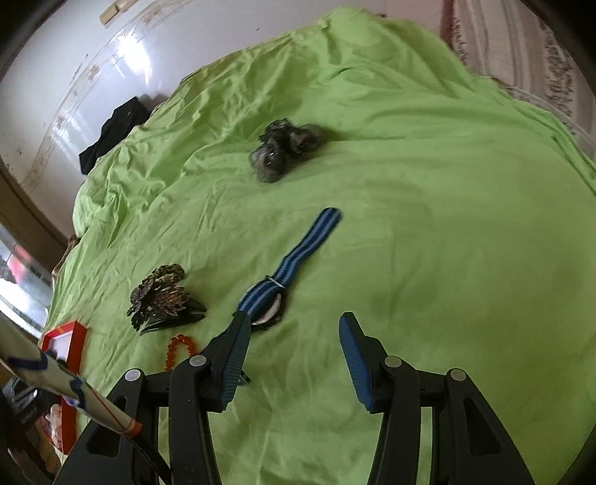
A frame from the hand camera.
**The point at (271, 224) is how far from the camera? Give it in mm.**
235mm

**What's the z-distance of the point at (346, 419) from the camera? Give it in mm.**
107mm

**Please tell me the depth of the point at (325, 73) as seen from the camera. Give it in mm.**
282mm

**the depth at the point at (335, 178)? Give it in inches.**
9.2in

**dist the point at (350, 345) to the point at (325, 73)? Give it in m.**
0.388m

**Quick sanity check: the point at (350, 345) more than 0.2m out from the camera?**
no

